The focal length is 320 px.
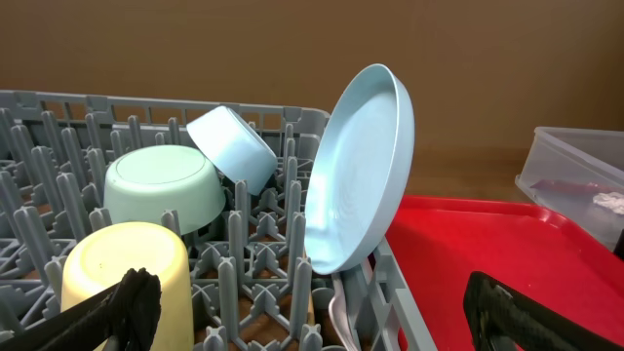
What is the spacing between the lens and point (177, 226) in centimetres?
25.5

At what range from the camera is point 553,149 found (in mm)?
467

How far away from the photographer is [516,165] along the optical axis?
24.75 inches

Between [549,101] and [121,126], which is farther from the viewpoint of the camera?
[549,101]

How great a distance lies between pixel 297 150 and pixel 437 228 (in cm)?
23.8

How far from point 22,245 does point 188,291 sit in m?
0.24

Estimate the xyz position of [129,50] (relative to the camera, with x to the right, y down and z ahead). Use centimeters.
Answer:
(-30.2, -20.8, 51.7)

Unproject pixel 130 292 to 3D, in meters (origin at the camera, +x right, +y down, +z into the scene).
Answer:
(-0.047, 0.030, 0.080)

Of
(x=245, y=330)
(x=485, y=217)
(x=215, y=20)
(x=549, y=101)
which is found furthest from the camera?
(x=549, y=101)

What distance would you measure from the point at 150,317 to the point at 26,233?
0.23m

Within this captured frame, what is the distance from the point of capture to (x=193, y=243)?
321 mm

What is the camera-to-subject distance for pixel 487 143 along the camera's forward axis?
696mm

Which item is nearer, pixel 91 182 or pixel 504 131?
pixel 91 182

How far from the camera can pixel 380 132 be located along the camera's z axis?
10.97 inches

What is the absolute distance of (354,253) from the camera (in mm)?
217

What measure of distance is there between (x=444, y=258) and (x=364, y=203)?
156mm

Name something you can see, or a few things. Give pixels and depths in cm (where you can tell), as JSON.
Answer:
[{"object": "white fork", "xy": [343, 307], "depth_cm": 26.8}, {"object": "cup", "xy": [123, 268]}, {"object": "plate", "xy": [361, 167], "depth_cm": 30.2}]

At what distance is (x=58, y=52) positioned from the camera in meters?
0.51
